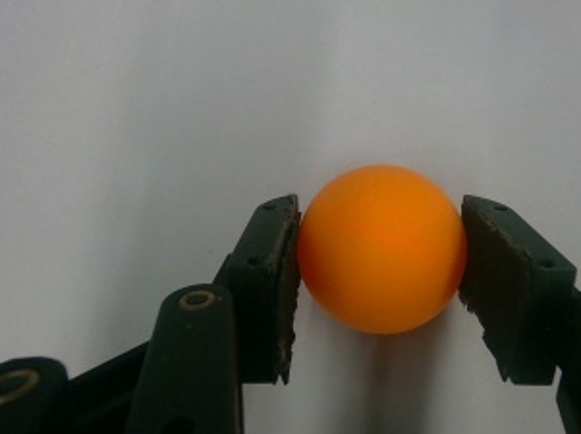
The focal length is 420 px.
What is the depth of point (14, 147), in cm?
14.4
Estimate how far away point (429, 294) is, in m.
0.079
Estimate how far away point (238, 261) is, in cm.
7.1
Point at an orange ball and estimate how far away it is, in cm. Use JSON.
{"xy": [381, 249], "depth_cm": 7.6}
